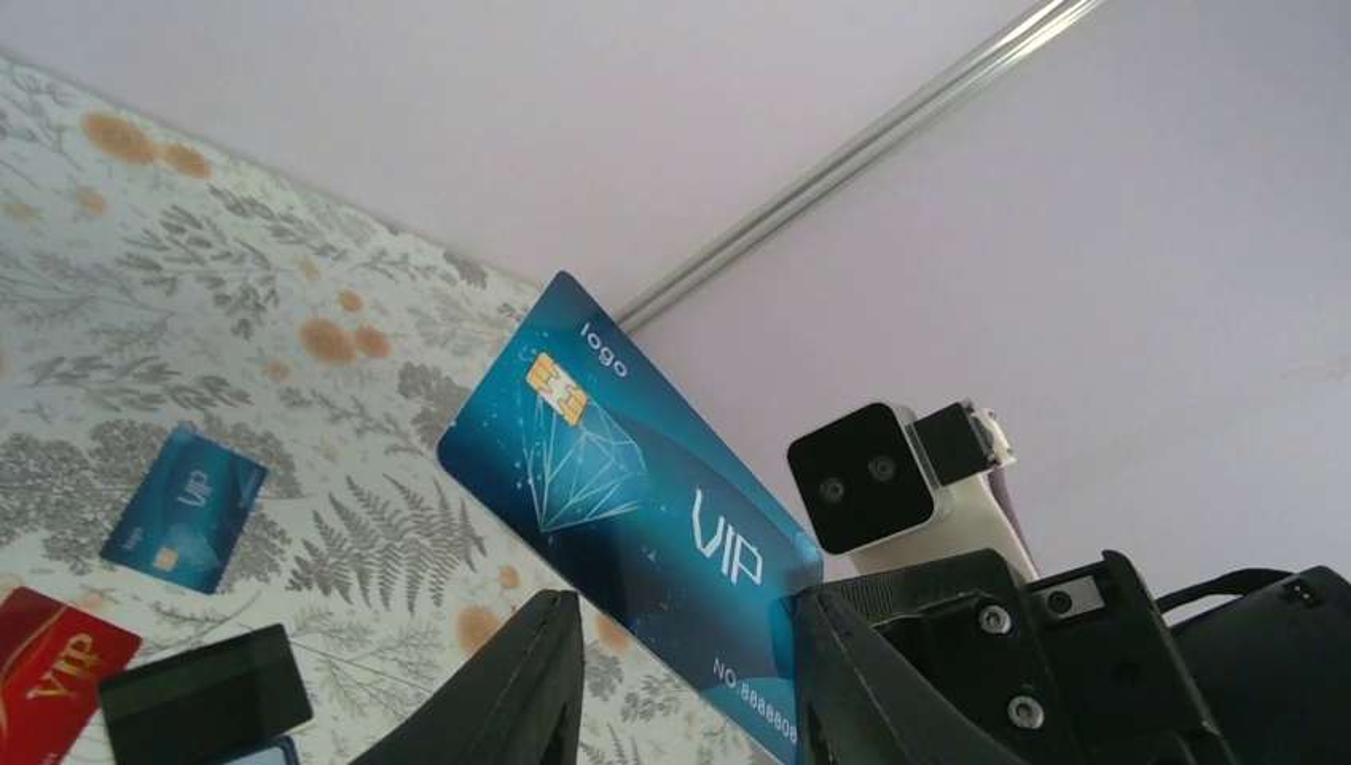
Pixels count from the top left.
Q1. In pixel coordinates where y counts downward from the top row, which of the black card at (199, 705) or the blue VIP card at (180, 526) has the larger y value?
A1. the black card

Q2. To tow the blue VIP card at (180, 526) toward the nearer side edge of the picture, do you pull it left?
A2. yes

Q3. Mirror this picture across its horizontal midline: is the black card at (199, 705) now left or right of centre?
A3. left

